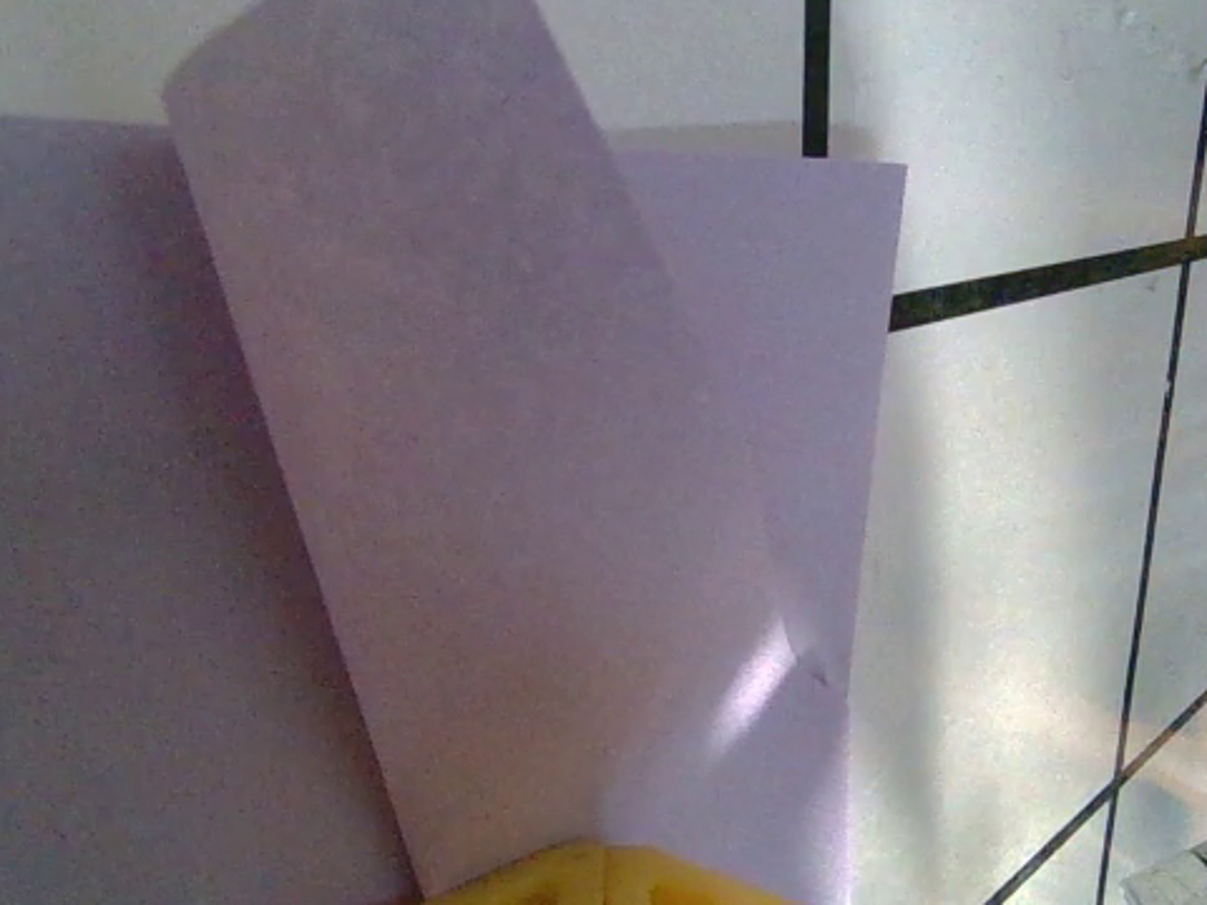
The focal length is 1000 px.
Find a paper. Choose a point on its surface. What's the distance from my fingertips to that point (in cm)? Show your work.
Where the fingertips would meet: at (591, 895), depth ≈ 9.4 cm
Paper: at (577, 466), depth ≈ 8.3 cm
Ahead = object depth − fingertip depth = 8.3 − 9.4 = -1.1 cm
Right of the fingertips ≈ -0.1 cm
Down from the fingertips ≈ -4.0 cm
Total distance = √(ahead² + right² + down²) = √((-1.1)² + (-0.1)² + (-4.0)²) = 4.1 cm
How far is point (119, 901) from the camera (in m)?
0.065
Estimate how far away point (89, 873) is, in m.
0.063
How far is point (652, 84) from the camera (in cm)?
7.9
